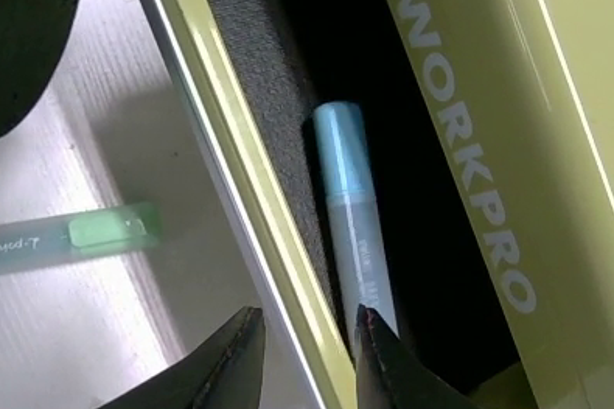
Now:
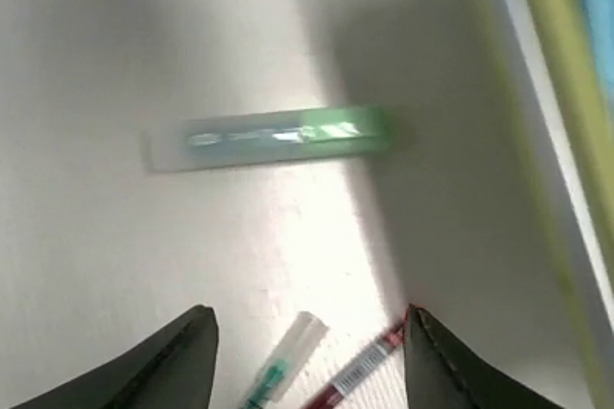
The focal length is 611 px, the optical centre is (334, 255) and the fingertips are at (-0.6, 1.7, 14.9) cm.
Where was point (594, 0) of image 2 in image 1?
[324, 119]
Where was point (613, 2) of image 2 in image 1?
[340, 118]
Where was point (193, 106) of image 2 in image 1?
out of view
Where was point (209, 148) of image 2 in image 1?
out of view
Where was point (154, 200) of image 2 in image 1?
out of view
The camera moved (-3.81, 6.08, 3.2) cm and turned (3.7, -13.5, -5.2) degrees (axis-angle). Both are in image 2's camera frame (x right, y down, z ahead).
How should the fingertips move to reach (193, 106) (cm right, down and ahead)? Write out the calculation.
In image 1: out of view, so can't triangulate
Depth by eye: about 29.9 cm
Right of the camera = (x - centre x) * depth / focal length = (193 - 334) * 29.9 / 611 = -6.9 cm
Down from the camera = (y - centre y) * depth / focal length = (106 - 255) * 29.9 / 611 = -7.3 cm
Offset = (right, down, depth) - fingertips = (-6.9, -7.3, 29.9) - (-0.6, 1.7, 14.9) = (-6.3, -9.0, 15.0) cm
Between the fingers? no
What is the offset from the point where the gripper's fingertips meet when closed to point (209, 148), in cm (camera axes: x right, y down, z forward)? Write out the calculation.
In image 1: out of view, so can't triangulate
Depth by eye: about 29.0 cm
Right of the camera = (x - centre x) * depth / focal length = (209 - 334) * 29.0 / 611 = -5.9 cm
Down from the camera = (y - centre y) * depth / focal length = (148 - 255) * 29.0 / 611 = -5.1 cm
Offset = (right, down, depth) - fingertips = (-5.9, -5.1, 29.0) - (-0.6, 1.7, 14.9) = (-5.3, -6.8, 14.1) cm
Between the fingers? no
